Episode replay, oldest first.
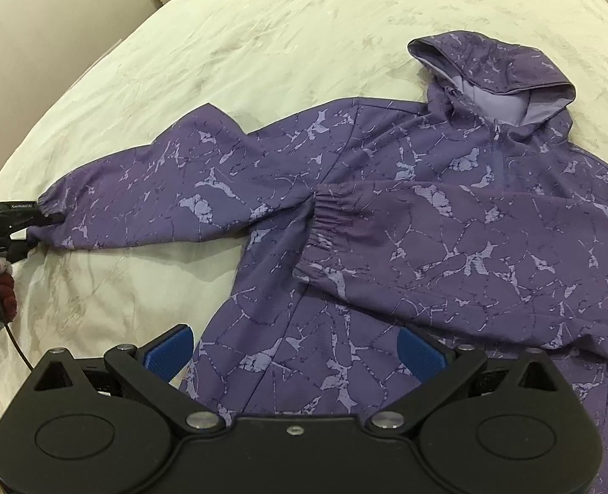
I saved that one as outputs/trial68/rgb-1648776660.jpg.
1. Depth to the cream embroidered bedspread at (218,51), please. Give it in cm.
44.1
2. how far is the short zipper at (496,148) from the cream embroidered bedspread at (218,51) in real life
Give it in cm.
44.6
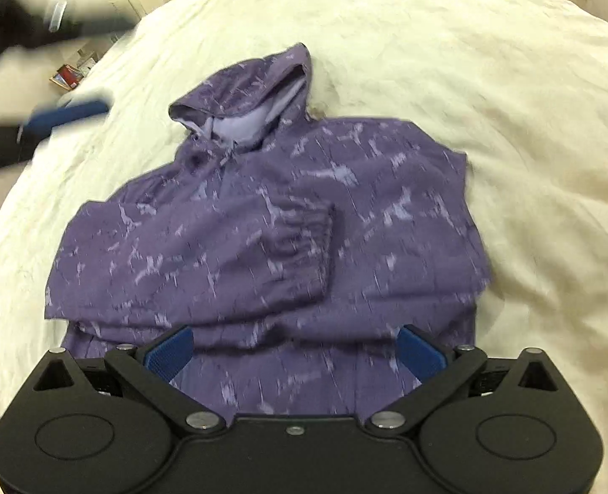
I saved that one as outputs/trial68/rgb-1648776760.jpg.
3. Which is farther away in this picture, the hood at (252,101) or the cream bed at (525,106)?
hood
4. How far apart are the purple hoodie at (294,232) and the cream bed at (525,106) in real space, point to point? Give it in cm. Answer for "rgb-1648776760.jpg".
28.1
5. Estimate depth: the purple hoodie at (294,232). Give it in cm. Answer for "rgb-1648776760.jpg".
27.3
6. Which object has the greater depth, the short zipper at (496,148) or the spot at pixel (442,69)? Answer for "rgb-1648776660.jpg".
spot at pixel (442,69)
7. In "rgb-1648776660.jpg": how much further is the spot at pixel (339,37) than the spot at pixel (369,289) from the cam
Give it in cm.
18.5
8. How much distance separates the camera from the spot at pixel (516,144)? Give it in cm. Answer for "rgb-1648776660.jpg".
26.4
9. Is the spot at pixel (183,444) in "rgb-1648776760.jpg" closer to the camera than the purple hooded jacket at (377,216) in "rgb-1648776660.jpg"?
Yes
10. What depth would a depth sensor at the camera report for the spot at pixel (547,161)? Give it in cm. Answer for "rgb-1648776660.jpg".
24.8
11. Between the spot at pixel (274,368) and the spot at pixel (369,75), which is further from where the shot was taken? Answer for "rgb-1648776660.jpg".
spot at pixel (369,75)
